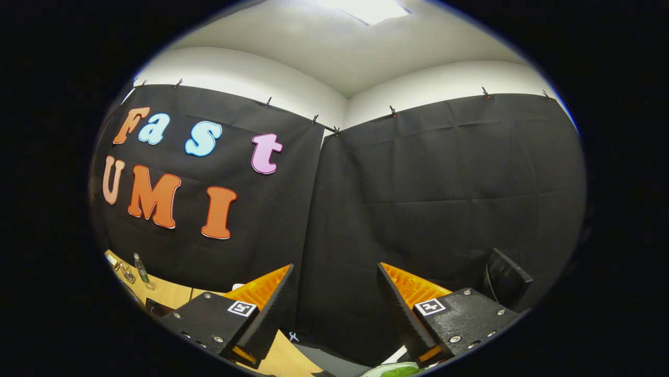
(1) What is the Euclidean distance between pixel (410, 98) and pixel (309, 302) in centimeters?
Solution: 268.2 centimeters
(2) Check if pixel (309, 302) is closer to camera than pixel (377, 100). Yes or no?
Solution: yes
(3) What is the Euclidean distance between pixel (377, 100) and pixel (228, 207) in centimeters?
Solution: 254.0 centimeters
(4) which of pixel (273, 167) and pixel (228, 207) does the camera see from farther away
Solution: pixel (273, 167)
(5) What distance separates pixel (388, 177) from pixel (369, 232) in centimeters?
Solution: 34.2 centimeters
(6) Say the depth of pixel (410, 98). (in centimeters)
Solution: 172.3 centimeters
